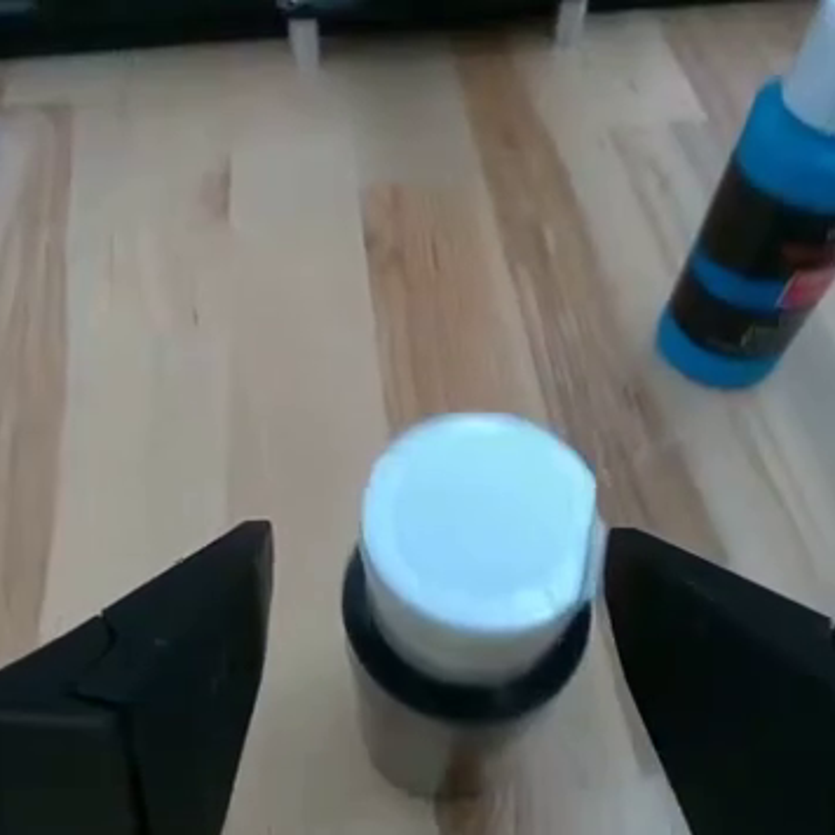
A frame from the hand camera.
Asked which side of the white cap at (482, 535) the blue paint bottle at (831, 137) is on, which answer would be a lie, right or left?

left

Which is safer from a crop that removes the top part of the photo, the blue paint bottle at (831, 137) or the white cap at (482, 535)?

the white cap

Putting the blue paint bottle at (831, 137) and the white cap at (482, 535) in a lunchbox without changing their sideways order in the image, on which side does the white cap at (482, 535) end up: right or left?

left

